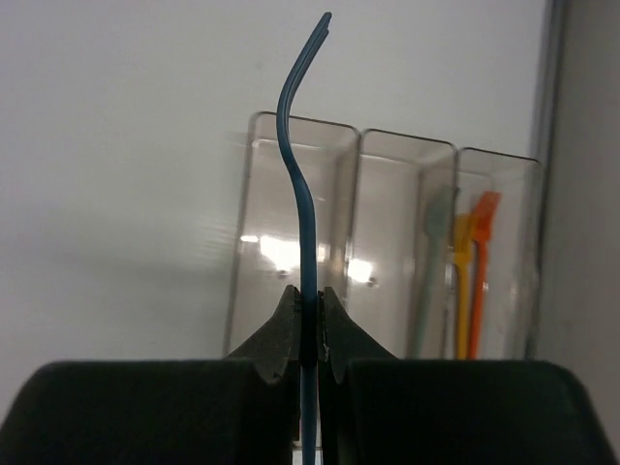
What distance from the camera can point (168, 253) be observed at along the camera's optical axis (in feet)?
0.981

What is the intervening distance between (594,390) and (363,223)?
0.253 metres

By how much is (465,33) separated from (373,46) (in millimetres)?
96

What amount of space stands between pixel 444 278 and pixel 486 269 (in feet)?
0.146

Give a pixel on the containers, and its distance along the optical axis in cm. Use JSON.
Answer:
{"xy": [281, 232], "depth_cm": 31.6}

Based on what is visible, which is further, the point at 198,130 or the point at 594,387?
the point at 594,387

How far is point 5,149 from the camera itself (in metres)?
0.281

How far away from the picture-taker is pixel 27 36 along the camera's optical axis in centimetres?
28.7

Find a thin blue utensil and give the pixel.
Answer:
(305,213)

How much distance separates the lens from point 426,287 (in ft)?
1.095

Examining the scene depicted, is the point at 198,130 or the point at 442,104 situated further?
the point at 442,104

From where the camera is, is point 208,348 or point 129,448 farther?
point 208,348

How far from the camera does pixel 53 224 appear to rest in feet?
0.932

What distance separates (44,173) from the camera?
285 mm

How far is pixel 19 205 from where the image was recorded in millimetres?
281

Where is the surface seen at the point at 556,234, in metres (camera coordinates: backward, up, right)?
(-0.393, 0.000, 0.252)

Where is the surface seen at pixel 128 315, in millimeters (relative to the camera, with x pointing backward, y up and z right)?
(-291, -62, -143)

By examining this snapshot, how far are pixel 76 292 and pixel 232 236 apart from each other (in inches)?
4.87

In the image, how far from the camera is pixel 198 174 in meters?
0.306
